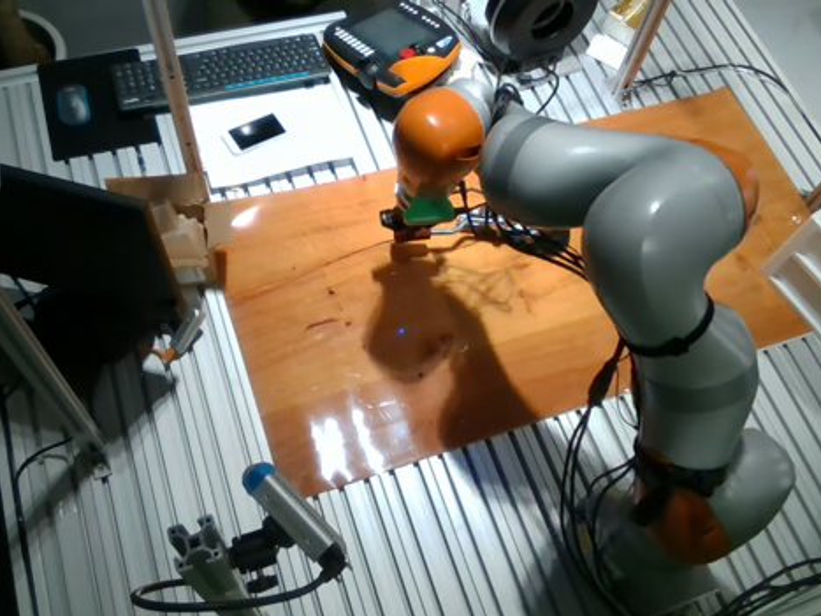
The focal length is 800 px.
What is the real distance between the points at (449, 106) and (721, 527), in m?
0.632
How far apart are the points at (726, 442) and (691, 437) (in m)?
0.041
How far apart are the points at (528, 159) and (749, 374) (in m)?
0.352
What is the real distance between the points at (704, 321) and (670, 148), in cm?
18.9
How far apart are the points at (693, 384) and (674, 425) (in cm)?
6.2
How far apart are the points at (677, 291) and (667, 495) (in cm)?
27.2
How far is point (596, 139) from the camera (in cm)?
92.6
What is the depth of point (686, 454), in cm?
92.3
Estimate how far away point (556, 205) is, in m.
0.941
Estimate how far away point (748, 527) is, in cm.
95.3
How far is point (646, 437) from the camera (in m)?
0.965
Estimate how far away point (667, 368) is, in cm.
89.2
